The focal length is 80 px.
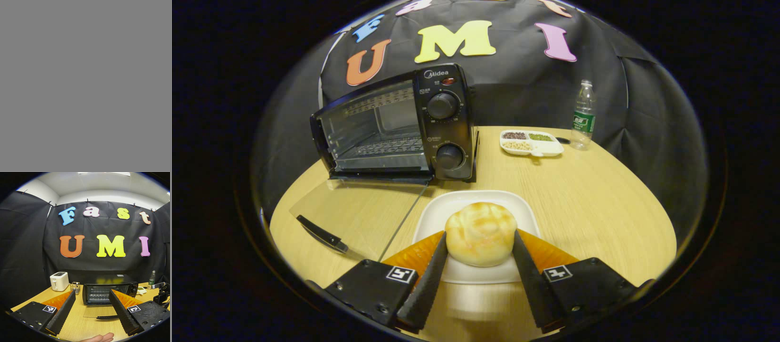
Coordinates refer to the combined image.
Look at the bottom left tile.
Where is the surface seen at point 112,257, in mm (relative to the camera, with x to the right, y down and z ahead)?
(284, 9, 759)

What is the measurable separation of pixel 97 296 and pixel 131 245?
27.72 inches

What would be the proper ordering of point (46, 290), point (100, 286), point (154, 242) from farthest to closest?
point (154, 242), point (46, 290), point (100, 286)

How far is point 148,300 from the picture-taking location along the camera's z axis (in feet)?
0.960

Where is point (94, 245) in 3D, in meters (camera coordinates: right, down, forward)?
(0.100, -0.139, 0.809)

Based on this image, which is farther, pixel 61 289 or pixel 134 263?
pixel 134 263

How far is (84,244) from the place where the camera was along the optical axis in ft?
2.706

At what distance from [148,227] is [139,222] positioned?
0.500ft

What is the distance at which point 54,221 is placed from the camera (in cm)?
86.1

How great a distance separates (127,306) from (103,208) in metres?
1.150

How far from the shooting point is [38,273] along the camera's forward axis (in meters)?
0.748

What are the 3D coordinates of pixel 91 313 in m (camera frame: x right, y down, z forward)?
(0.025, 0.356, 0.305)

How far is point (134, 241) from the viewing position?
28.46 inches

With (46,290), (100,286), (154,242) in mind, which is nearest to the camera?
(100,286)

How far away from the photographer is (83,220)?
2.790 ft

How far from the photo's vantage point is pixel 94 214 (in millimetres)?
848

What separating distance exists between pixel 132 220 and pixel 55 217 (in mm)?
1041

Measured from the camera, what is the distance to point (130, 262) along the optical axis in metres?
0.710

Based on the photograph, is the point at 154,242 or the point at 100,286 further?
the point at 154,242

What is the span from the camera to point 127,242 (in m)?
0.753

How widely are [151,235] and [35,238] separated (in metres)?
1.391

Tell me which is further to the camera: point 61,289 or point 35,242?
point 35,242

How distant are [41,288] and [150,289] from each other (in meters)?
1.172
